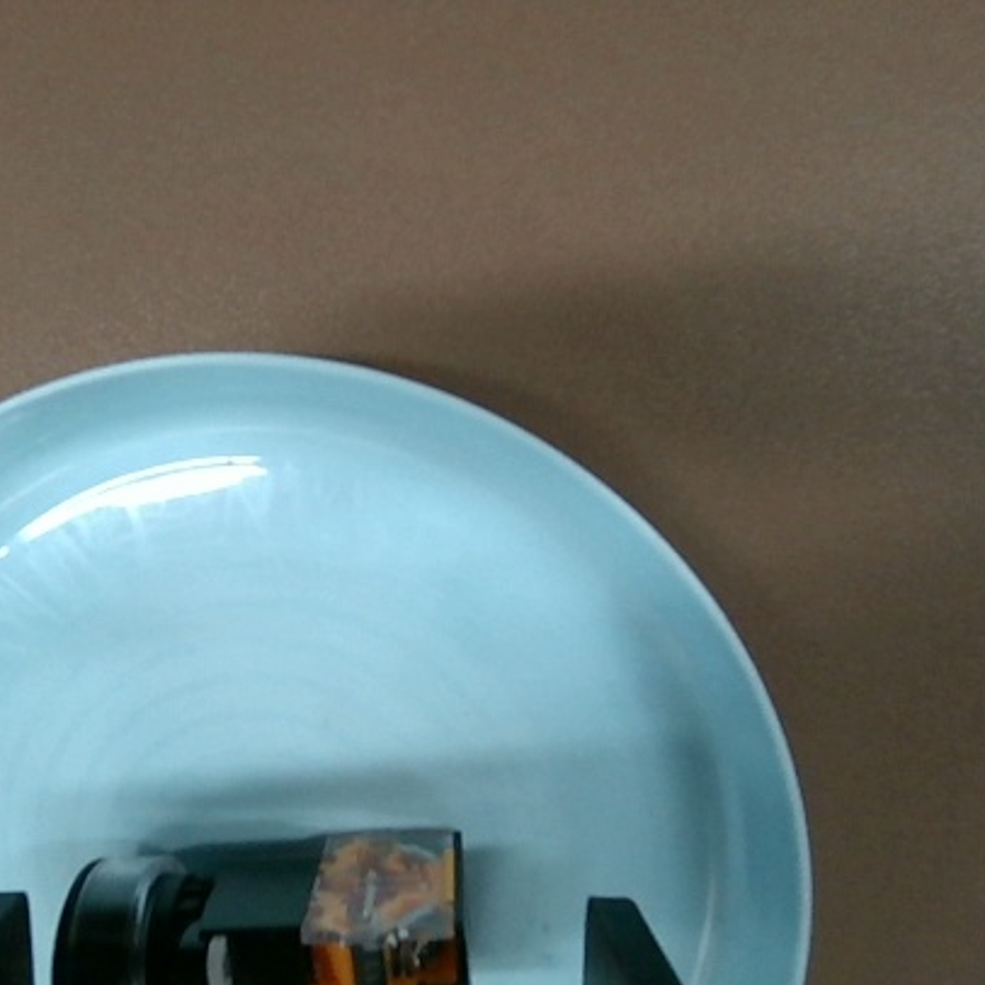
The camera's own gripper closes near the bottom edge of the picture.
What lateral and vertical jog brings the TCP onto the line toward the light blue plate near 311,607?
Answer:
right: 0.1 cm, up: 5.9 cm
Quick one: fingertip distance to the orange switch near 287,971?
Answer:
2.3 cm
